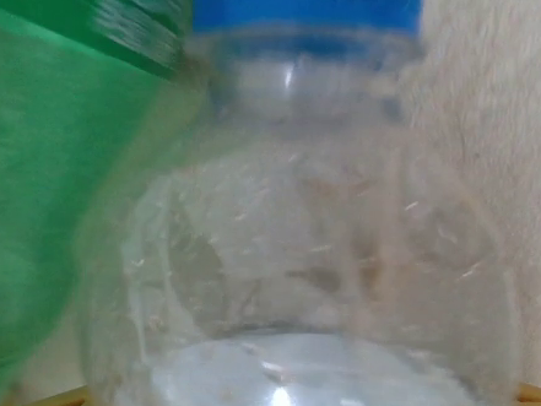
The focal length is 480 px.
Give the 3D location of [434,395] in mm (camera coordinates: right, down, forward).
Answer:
(21, 24, 59)

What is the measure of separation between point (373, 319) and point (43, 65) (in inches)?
2.11

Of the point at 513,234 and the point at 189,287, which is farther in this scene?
the point at 513,234

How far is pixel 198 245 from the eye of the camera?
0.068 metres

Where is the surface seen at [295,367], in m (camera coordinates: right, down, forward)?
(0.003, 0.020, 0.057)

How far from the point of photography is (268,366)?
2.25 inches

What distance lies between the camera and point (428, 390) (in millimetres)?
59

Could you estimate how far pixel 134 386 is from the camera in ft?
0.198

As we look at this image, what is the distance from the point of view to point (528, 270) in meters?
0.091

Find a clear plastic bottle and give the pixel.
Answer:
(304, 299)

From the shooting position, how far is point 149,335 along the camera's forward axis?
0.063 m

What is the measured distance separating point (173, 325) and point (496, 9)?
78 mm

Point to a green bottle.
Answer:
[10,176]

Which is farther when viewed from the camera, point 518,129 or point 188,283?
point 518,129

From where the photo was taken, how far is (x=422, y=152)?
0.090 meters

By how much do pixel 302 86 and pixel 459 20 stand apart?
3.6cm

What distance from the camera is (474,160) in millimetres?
91

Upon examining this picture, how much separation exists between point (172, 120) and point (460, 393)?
2.58 inches
